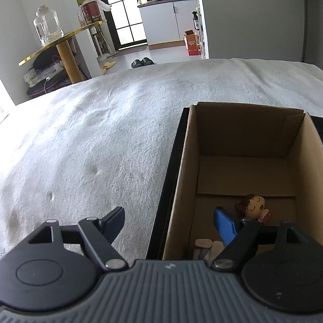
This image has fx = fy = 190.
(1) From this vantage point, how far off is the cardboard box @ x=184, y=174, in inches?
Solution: 5.8 in
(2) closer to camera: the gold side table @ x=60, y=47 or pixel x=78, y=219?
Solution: Pixel x=78, y=219
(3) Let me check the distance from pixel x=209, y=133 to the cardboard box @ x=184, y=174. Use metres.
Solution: 0.102 m
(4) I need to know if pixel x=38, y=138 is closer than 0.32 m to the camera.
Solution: Nope
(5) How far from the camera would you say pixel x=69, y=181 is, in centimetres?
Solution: 29.4 cm
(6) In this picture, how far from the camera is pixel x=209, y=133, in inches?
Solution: 9.0 in
